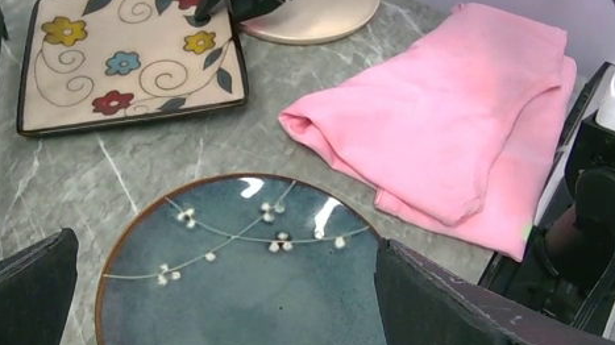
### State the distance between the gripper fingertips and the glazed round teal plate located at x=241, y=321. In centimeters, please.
22.5

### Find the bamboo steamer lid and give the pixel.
Can't see any bamboo steamer lid.

